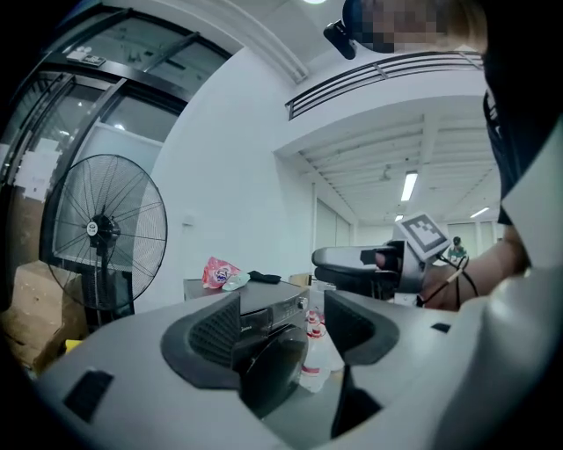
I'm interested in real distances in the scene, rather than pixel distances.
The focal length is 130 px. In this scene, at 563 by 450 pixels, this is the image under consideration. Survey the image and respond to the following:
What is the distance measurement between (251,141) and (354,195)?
9.756ft

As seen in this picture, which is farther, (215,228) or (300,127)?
(300,127)

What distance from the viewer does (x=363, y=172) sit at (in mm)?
2309

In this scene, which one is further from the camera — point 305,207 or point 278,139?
point 305,207

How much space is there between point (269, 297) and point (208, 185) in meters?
1.05

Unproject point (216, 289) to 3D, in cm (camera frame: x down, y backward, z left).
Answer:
(33.3, -60.3, 34.2)

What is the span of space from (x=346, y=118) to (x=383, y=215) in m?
4.54

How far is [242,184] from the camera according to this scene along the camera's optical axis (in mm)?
1339

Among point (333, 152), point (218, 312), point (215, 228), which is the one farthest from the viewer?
point (333, 152)

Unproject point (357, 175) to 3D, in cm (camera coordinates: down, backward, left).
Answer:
(-103.0, -243.1, -153.2)

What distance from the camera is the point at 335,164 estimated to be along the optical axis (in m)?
2.26

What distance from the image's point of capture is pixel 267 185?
163.4 centimetres

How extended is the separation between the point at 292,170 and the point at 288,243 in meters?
1.18

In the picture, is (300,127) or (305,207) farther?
(305,207)

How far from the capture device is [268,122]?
1663 millimetres

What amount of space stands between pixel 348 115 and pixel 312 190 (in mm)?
1571

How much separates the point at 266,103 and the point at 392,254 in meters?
2.51

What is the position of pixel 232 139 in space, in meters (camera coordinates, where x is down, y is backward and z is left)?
(-0.934, -1.239, 0.547)

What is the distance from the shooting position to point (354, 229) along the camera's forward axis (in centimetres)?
488.1

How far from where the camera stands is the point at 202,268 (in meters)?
0.99

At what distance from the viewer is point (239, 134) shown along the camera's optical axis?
1.30 m

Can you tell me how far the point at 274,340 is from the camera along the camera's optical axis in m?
0.45

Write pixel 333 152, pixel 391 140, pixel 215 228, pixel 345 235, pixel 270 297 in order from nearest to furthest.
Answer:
pixel 270 297, pixel 215 228, pixel 391 140, pixel 333 152, pixel 345 235
